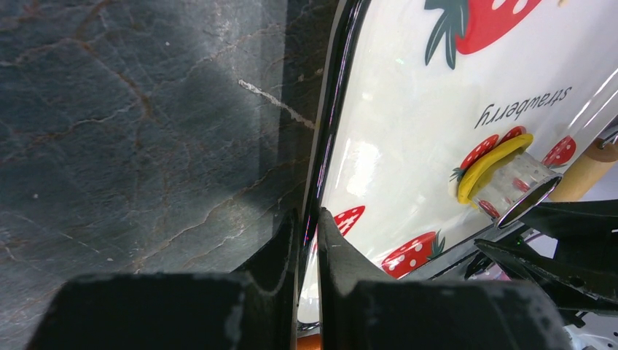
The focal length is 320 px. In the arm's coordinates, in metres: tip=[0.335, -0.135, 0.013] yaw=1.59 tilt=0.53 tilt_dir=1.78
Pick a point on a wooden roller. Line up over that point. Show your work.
Wooden roller: at (597, 160)
Going straight down, the gripper lands at: (304, 207)
Gap right in the image ≈ 0.382 m
Gap up in the image ≈ -0.127 m (measured parallel to the ground, though from here the point appears above the landing spot)
Image right, in the arm's axes = (cos(yaw), sin(yaw)) = (cos(1.59), sin(1.59)) = (-0.019, 1.000)
Image up, in the arm's axes = (-sin(yaw), cos(yaw)) = (-1.000, -0.019)
Move = gap right × image right + gap up × image up = 0.382 × (-0.019, 1.000) + (-0.127) × (-1.000, -0.019) = (0.120, 0.384) m
Goal = tip + move = (0.335, -0.135) + (0.120, 0.384) = (0.455, 0.249) m
Length of the move = √(0.120² + 0.384²) = 0.402 m
Lined up to begin with (within 0.02 m)? 0.402 ≥ 0.02, so no
